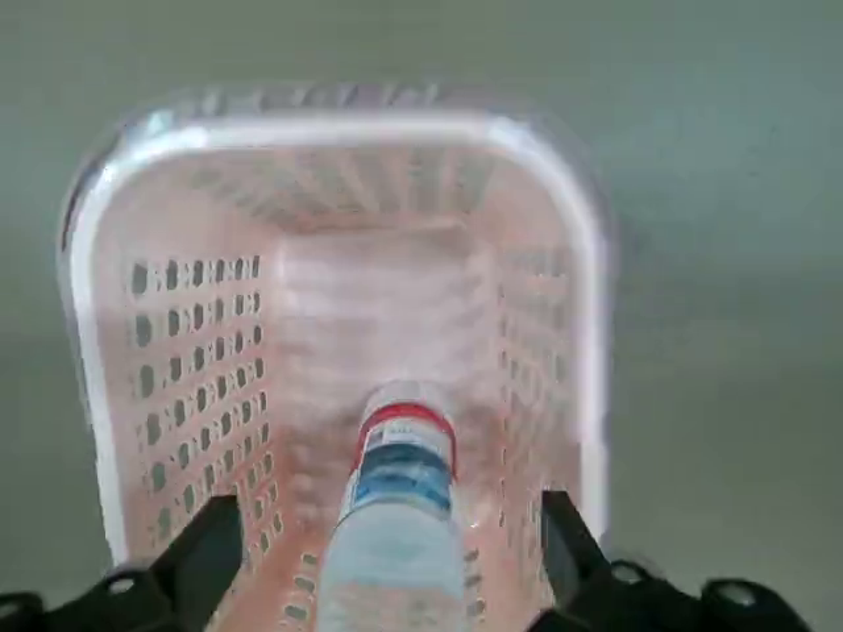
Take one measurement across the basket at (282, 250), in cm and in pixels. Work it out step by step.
True span ≈ 19.2 cm
Edge pixels: (79, 358), (605, 358)
Apparent span = 605 − 79 = 526 px
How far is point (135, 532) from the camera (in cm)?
20.2
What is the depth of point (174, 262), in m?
0.23
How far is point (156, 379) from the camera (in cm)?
22.4
